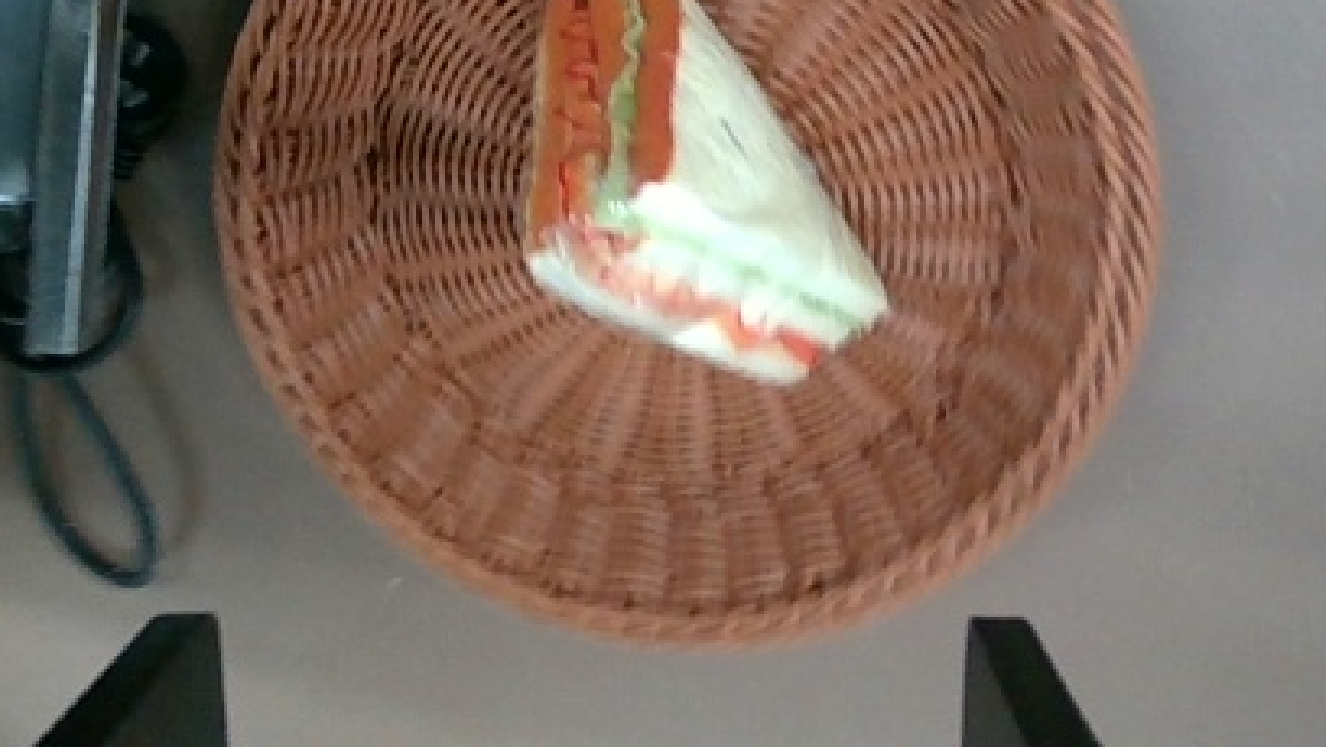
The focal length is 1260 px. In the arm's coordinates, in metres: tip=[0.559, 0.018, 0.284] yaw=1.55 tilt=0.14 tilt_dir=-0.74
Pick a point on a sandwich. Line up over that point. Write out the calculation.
Sandwich: at (687, 186)
Going straight down, the gripper lands at: (706, 259)
Error right in the picture ≈ -0.004 m
Error up in the picture ≈ 0.022 m
Picture right, in the arm's axes = (cos(yaw), sin(yaw)) = (cos(1.55), sin(1.55)) = (0.021, 1.000)
Picture up, in the arm's axes = (-sin(yaw), cos(yaw)) = (-1.000, 0.021)
Move = error right × picture right + error up × picture up = -0.004 × (0.021, 1.000) + 0.022 × (-1.000, 0.021) = (-0.022, -0.004) m
New position = tip + move = (0.559, 0.018) + (-0.022, -0.004) = (0.537, 0.014) m
Length of the move = √((-0.022)² + (-0.004)²) = 0.022 m
Lined up before the move (within 0.02 m)? 0.022 ≥ 0.02, so no
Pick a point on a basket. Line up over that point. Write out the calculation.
Basket: at (1015, 86)
Going straight down, the gripper lands at: (706, 259)
Error right in the picture ≈ 0.090 m
Error up in the picture ≈ 0.032 m
Picture right, in the arm's axes = (cos(yaw), sin(yaw)) = (cos(1.55), sin(1.55)) = (0.021, 1.000)
Picture up, in the arm's axes = (-sin(yaw), cos(yaw)) = (-1.000, 0.021)
Move = error right × picture right + error up × picture up = 0.090 × (0.021, 1.000) + 0.032 × (-1.000, 0.021) = (-0.030, 0.091) m
New position = tip + move = (0.559, 0.018) + (-0.030, 0.091) = (0.529, 0.109) m
Length of the move = √((-0.030)² + 0.091²) = 0.096 m
Lined up before the move (within 0.02 m)? 0.096 ≥ 0.02, so no
